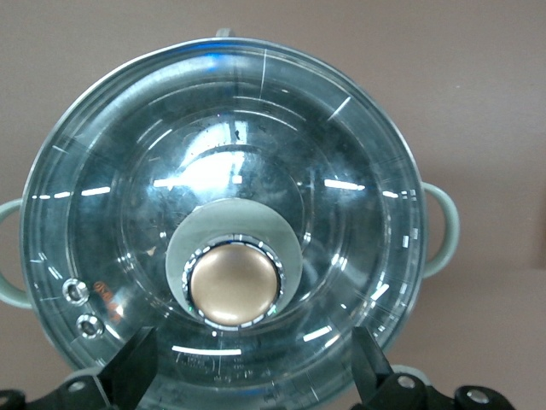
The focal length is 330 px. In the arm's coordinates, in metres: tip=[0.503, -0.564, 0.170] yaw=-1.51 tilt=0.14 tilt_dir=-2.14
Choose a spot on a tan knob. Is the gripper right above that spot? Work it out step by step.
Tan knob: at (233, 286)
Going straight down, the gripper lands at: (245, 241)
Gap right in the picture ≈ -0.010 m
Gap up in the picture ≈ 0.032 m, ignoring height (the point only appears below the landing spot because of the viewpoint)
Picture right, in the arm's axes = (cos(yaw), sin(yaw)) = (cos(-1.51), sin(-1.51)) = (0.061, -0.998)
Picture up, in the arm's axes = (-sin(yaw), cos(yaw)) = (0.998, 0.061)
Move = gap right · picture right + gap up · picture up = -0.010 · (0.061, -0.998) + 0.032 · (0.998, 0.061) = (0.031, 0.012) m
New position = tip + move = (0.503, -0.564) + (0.031, 0.012) = (0.534, -0.552) m
Distance to move = √(0.031² + 0.012²) = 0.033 m
Lined up (within 0.02 m)? 0.033 ≥ 0.02, so no
